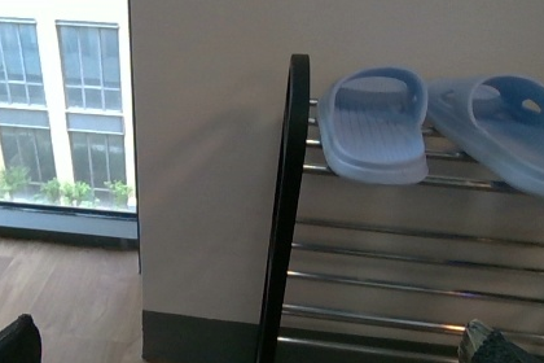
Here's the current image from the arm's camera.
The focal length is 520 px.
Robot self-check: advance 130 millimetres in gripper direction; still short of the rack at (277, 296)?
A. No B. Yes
B
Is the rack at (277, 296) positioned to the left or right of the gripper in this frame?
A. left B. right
B
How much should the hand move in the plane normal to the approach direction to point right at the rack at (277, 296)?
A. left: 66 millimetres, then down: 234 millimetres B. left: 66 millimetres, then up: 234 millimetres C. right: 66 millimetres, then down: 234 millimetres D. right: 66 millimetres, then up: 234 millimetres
C
